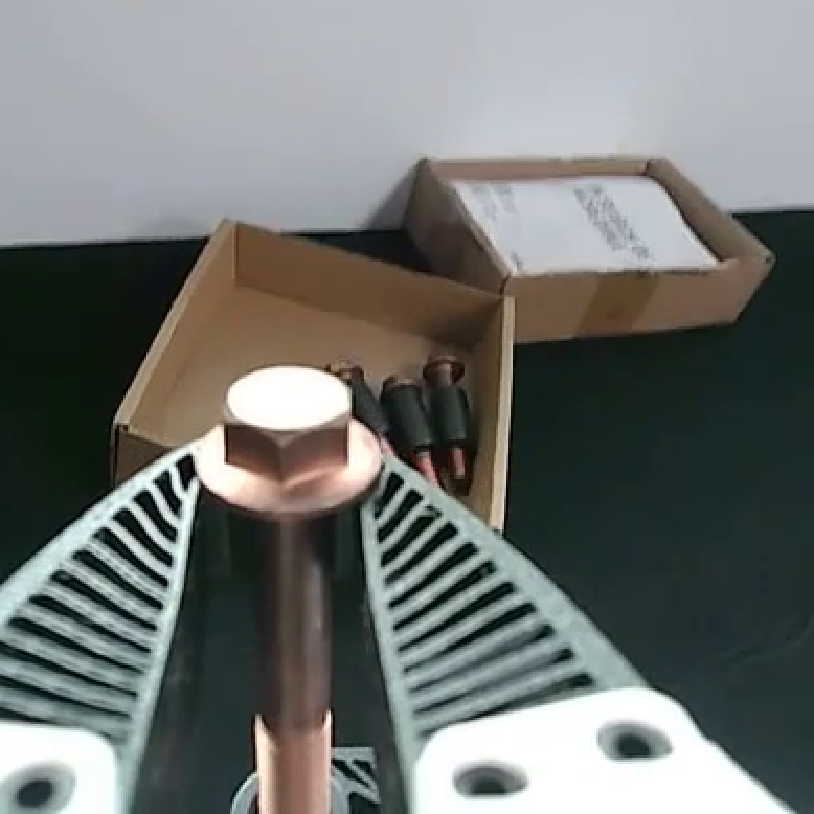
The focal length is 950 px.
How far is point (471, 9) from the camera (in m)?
0.505
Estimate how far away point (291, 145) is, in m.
0.518
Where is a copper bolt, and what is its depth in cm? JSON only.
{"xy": [289, 459], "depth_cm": 11.5}
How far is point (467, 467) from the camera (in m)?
0.408
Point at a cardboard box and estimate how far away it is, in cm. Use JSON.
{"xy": [559, 306], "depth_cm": 51.7}
